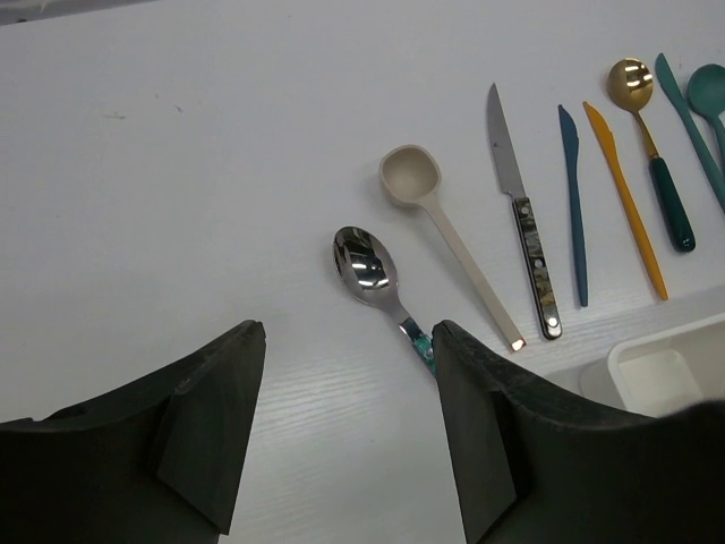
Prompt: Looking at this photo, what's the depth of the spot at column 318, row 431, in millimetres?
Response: 306 mm

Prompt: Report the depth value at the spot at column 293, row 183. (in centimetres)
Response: 37.1 cm

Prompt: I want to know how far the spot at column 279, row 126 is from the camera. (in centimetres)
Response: 38.9 cm

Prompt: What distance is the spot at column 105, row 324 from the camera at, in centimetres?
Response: 33.1 cm

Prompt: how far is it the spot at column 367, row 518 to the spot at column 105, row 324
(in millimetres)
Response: 236 mm

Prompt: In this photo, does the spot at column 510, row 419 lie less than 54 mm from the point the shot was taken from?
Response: no

